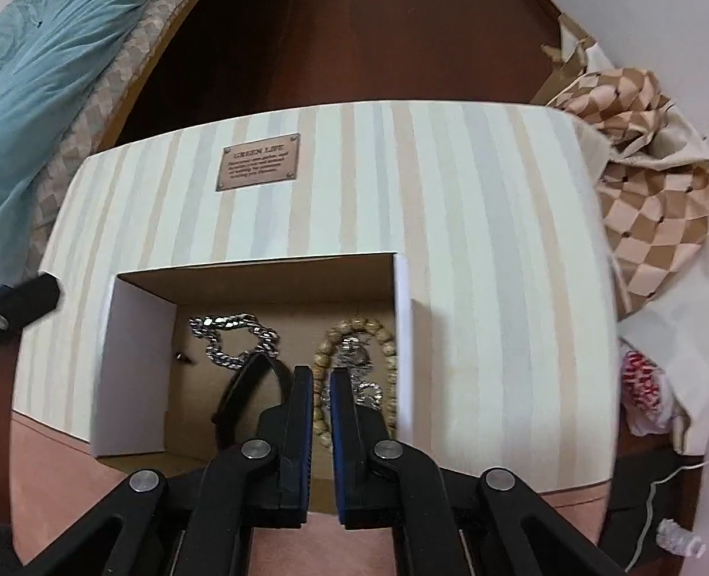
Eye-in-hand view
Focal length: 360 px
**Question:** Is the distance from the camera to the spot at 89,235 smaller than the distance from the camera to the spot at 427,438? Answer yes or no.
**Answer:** no

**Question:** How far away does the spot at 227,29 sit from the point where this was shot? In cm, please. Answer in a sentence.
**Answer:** I'd estimate 115.5 cm.

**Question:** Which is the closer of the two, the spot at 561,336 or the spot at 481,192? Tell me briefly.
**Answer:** Looks like the spot at 561,336.

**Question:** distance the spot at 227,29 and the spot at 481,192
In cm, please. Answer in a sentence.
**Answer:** That's roughly 149.0 cm.

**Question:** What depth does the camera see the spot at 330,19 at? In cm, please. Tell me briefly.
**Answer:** 104.6 cm.

